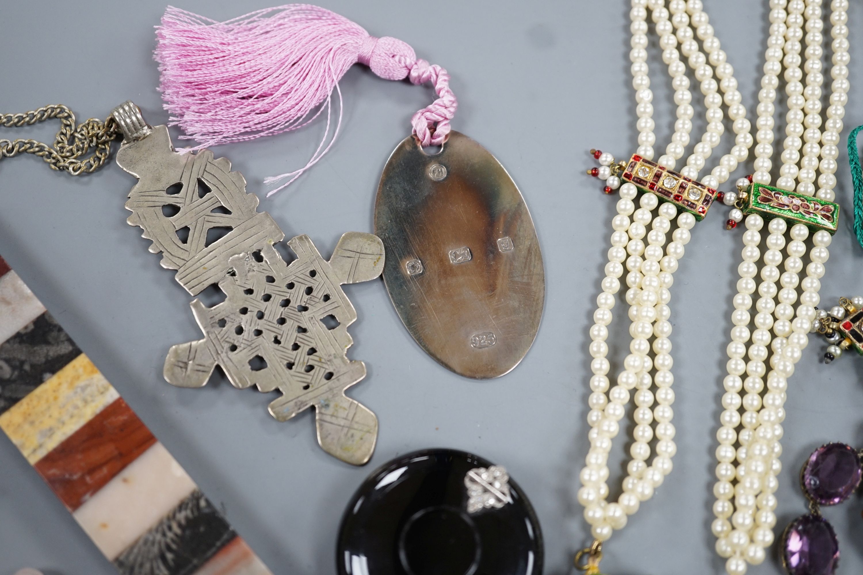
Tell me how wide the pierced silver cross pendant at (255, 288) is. Maybe 2.0 in.
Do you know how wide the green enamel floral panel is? Around 0.3 in across.
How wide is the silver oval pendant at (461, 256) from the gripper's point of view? Looks like 1.4 in.
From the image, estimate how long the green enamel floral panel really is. That's around 0.8 in.
